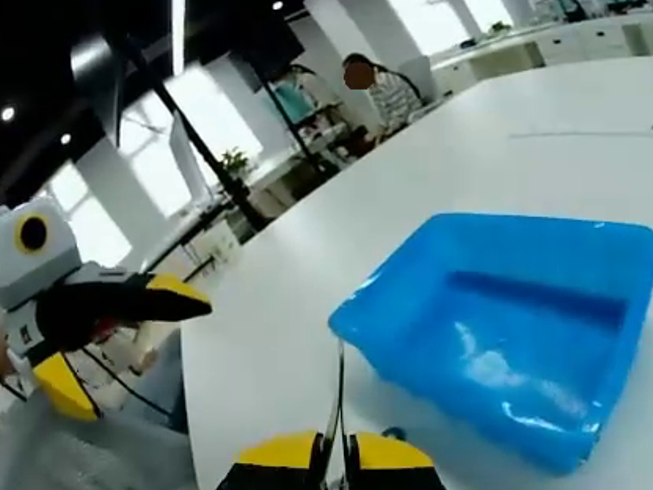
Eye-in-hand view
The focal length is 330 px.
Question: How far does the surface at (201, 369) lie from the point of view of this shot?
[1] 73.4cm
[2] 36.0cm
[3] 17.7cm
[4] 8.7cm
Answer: 2

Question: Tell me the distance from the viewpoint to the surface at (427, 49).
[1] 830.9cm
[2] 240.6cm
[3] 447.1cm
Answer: 3

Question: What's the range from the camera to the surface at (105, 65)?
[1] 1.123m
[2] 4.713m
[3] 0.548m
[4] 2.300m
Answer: 3

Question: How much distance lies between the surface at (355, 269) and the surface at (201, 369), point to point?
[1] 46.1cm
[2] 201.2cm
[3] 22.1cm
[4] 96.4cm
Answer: 3

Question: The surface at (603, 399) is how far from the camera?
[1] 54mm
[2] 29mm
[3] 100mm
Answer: 3

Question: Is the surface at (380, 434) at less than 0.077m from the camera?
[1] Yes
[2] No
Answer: 2

